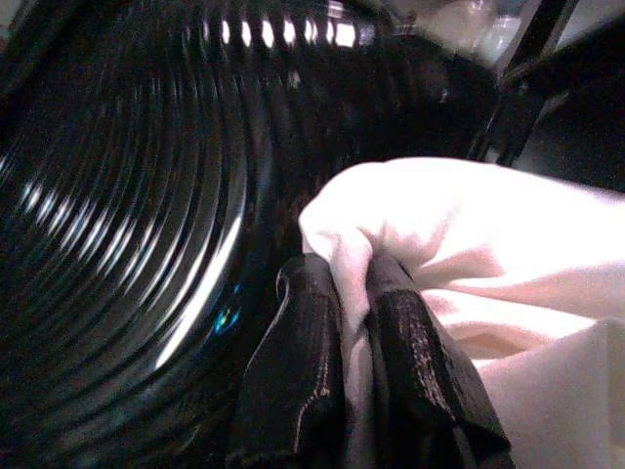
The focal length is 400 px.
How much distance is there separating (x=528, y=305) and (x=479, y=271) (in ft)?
0.041

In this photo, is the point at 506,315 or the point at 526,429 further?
the point at 506,315

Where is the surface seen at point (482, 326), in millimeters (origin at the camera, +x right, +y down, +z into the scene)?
(37, 20, 87)

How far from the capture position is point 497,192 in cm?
9.7

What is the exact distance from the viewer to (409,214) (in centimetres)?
9.7

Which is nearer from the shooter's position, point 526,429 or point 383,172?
point 526,429

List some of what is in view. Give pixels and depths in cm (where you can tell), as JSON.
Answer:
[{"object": "white cloth", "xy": [469, 255], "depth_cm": 9.5}, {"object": "washer drum", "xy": [126, 194]}]

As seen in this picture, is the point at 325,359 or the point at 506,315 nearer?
the point at 325,359

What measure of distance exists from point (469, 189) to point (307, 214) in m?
0.041

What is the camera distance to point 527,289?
9.0 cm

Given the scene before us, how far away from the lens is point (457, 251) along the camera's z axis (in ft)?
0.313

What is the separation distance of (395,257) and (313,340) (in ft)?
0.121

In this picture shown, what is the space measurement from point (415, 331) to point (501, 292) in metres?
0.037

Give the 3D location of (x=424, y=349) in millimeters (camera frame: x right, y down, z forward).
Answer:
(17, 18, 62)

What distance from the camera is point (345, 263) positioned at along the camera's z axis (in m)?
0.080

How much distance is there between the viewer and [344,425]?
0.063 meters

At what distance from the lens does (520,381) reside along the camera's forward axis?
0.225ft

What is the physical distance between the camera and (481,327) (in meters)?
0.087
